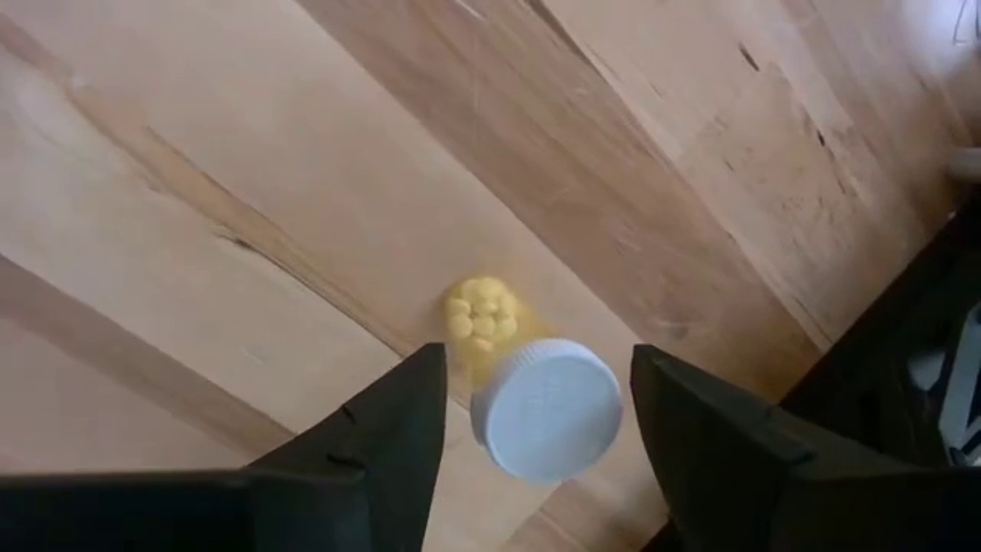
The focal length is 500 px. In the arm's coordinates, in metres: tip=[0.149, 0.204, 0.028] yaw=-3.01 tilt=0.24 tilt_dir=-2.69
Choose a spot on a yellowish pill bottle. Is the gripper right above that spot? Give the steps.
Yellowish pill bottle: at (546, 400)
Spot straight below the gripper: (544, 362)
Error right in the picture ≈ -0.007 m
Error up in the picture ≈ 0.003 m
Picture right, in the arm's axes = (cos(yaw), sin(yaw)) = (cos(-3.01), sin(-3.01)) = (-0.991, -0.131)
Picture up, in the arm's axes = (-sin(yaw), cos(yaw)) = (0.131, -0.991)
Move = error right × picture right + error up × picture up = -0.007 × (-0.991, -0.131) + 0.003 × (0.131, -0.991) = (0.007, -0.002) m
New position = tip + move = (0.149, 0.204) + (0.007, -0.002) = (0.156, 0.202) m
Distance to move = √(0.007² + (-0.002)²) = 0.007 m
Lined up (within 0.02 m)? 0.007 < 0.02, so yes
